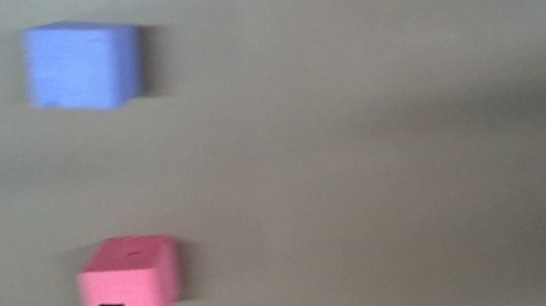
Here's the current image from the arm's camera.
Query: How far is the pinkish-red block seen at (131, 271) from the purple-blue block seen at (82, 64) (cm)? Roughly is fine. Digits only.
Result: 17
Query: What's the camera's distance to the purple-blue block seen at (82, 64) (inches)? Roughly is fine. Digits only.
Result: 16
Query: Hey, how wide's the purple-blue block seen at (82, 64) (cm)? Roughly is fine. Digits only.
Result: 9
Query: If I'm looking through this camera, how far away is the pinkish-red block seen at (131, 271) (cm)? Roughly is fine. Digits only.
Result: 45
